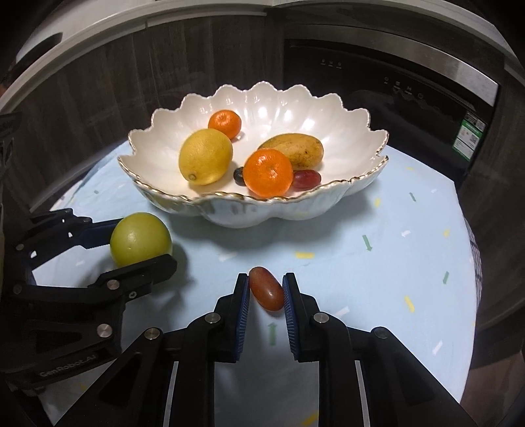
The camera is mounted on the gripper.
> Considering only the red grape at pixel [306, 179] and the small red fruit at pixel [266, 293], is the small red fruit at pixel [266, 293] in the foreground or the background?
The foreground
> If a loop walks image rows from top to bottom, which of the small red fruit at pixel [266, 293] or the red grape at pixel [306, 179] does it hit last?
The small red fruit
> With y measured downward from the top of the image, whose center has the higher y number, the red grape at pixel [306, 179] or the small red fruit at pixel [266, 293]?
The small red fruit
